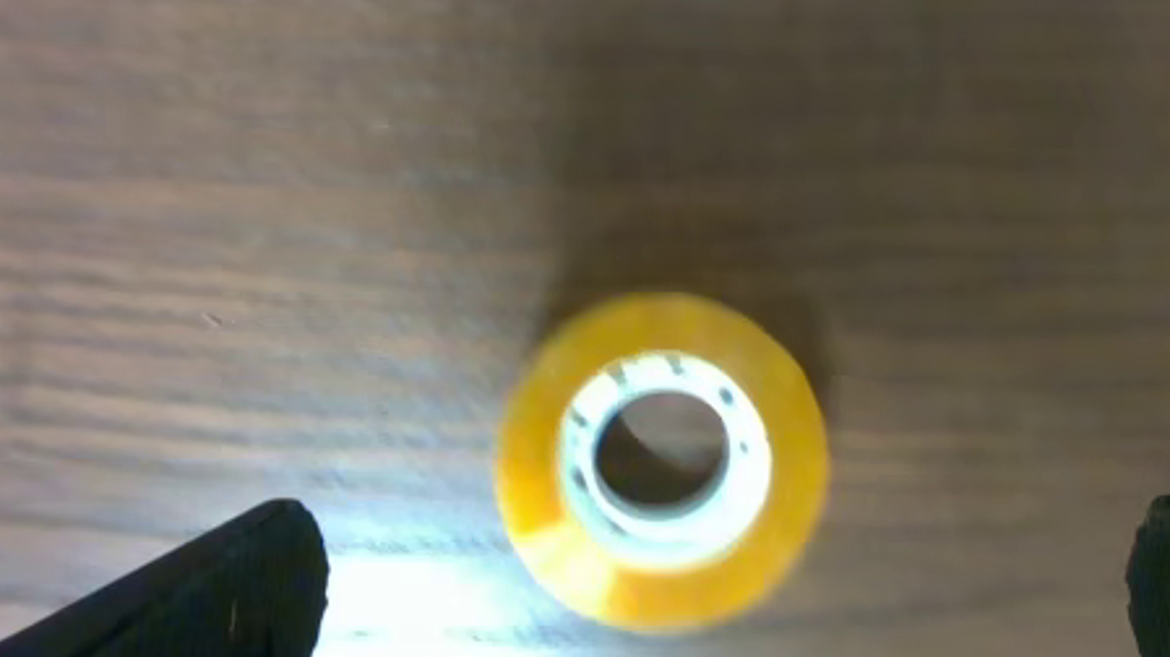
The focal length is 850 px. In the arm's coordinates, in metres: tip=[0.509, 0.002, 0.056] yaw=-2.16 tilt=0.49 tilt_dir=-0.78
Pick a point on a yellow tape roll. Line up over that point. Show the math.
Yellow tape roll: pixel (660, 569)
Spot straight below the gripper: (681, 458)
Error right in the picture ≈ -0.004 m
Error up in the picture ≈ -0.015 m
Picture right, in the arm's axes = (cos(yaw), sin(yaw)) = (cos(-2.16), sin(-2.16)) = (-0.556, -0.831)
Picture up, in the arm's axes = (-sin(yaw), cos(yaw)) = (0.831, -0.556)
Move = error right × picture right + error up × picture up = -0.004 × (-0.556, -0.831) + (-0.015) × (0.831, -0.556) = (-0.010, 0.012) m
Goal = tip + move = (0.509, 0.002) + (-0.010, 0.012) = (0.499, 0.014) m
Length of the move = √((-0.010)² + 0.012²) = 0.016 m
Lined up before the move (within 0.02 m)? 0.016 < 0.02, so yes
